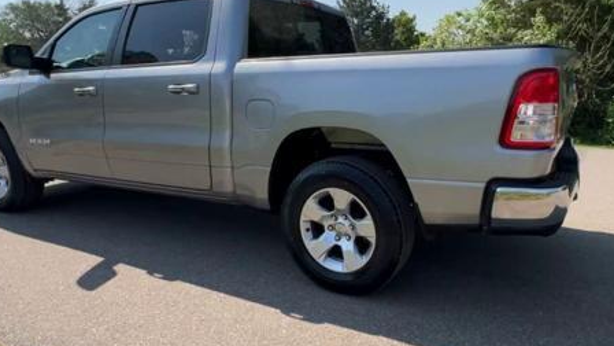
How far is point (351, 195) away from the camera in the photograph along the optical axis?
2993 mm

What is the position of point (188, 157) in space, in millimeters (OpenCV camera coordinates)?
(-857, -115, 3469)

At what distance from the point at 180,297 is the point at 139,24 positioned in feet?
7.12

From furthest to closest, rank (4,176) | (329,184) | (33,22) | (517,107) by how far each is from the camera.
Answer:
(33,22) → (4,176) → (329,184) → (517,107)

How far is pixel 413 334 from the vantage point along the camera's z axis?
2.76m

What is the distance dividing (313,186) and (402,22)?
56.5 meters

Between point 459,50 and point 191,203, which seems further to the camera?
point 191,203

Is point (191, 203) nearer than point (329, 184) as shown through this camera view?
No

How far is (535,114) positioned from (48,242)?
3.71 meters

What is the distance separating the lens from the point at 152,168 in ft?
12.1

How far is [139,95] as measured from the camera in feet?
11.8

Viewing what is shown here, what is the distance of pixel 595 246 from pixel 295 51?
2.92m

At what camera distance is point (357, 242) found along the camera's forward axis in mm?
3084

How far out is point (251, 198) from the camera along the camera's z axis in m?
3.39

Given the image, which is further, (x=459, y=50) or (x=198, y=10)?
(x=198, y=10)

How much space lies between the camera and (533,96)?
8.19 feet

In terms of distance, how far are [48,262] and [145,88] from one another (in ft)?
4.88

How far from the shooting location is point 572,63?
2982 millimetres

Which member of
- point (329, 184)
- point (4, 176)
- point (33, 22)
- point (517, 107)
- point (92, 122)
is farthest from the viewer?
point (33, 22)

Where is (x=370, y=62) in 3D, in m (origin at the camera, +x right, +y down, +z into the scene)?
(0.36, -0.63, 2.80)

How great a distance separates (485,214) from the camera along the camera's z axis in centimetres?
272

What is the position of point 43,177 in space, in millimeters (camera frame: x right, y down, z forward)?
(-2513, 47, 4491)

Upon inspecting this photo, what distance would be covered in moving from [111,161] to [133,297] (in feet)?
4.23
